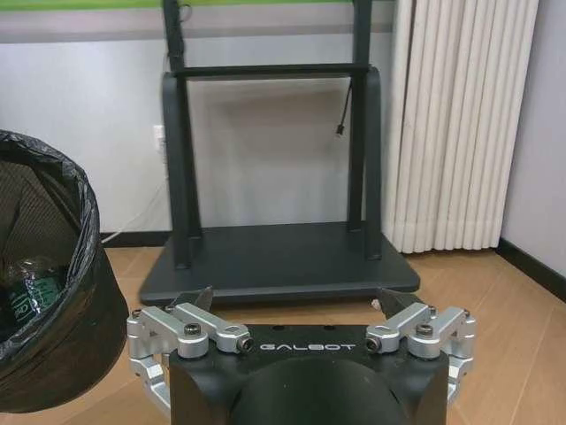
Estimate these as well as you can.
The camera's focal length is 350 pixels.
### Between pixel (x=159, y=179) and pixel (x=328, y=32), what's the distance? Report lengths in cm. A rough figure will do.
About 73cm.

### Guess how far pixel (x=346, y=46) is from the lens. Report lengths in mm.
I'd estimate 1075mm.

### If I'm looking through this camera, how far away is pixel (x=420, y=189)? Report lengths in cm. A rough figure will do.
Pixel (x=420, y=189) sits about 106cm away.

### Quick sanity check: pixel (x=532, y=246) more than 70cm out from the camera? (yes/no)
Yes

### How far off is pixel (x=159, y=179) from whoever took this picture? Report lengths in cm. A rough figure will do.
Somewhere near 121cm.

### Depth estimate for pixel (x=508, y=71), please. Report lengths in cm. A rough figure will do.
95cm, roughly.

